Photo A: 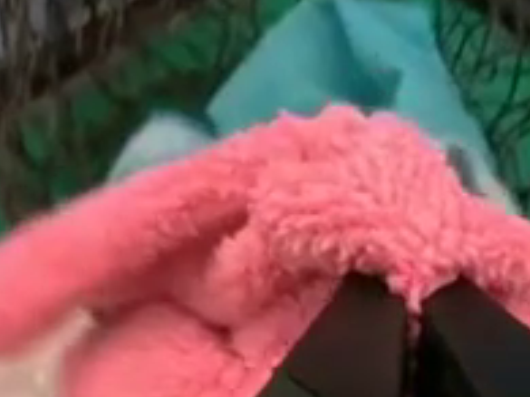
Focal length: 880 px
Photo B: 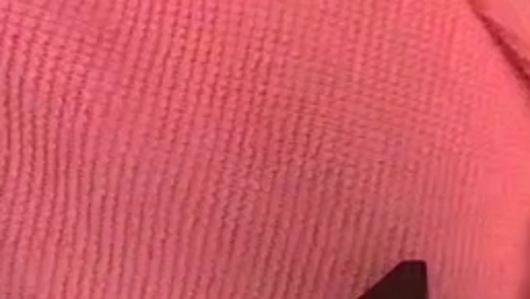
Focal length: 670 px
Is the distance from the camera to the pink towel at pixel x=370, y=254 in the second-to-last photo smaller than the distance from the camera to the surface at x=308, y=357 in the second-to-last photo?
No.
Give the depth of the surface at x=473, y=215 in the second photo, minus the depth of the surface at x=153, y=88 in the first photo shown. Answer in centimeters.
-41.6 cm.
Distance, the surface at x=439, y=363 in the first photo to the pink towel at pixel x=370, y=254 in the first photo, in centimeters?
Approx. 1.9 cm.
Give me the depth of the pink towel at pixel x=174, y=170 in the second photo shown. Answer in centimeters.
Approx. 11.5 cm.
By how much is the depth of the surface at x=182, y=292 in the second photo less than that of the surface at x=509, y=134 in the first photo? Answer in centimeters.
37.7 cm.
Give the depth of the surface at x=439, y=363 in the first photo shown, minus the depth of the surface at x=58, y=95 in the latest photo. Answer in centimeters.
-2.8 cm.
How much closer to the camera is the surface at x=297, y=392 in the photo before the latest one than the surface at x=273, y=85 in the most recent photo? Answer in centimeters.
4.0 cm.
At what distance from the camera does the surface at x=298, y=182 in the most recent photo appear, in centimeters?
Approx. 11.4 cm.
